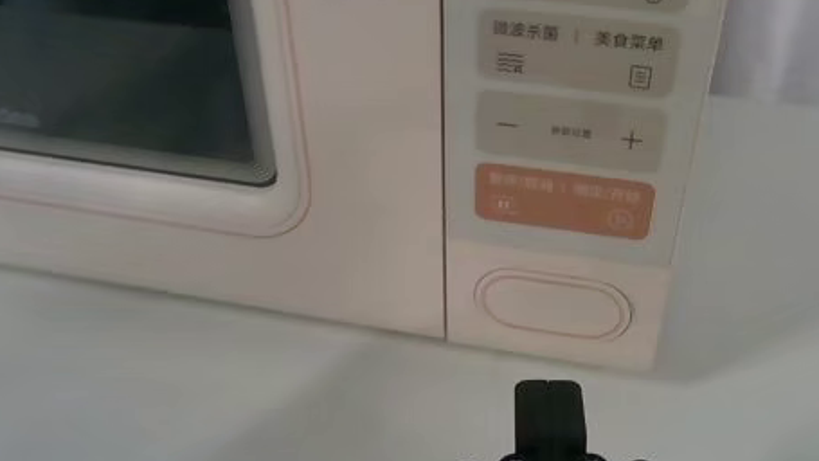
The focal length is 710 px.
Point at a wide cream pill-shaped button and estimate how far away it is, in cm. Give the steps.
Position in the image: (555, 301)
Edge pixels: (475, 293), (630, 316)
Apparent size = √((630 - 475)² + (316 - 293)²) = 157 px
Physical size ≈ 5.7 cm
Depth = focal length × physical size / apparent size = 710 × 5.7 / 157 = 25.8 cm
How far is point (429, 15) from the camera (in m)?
0.21
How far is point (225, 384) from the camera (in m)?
0.27
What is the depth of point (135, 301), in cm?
30.7
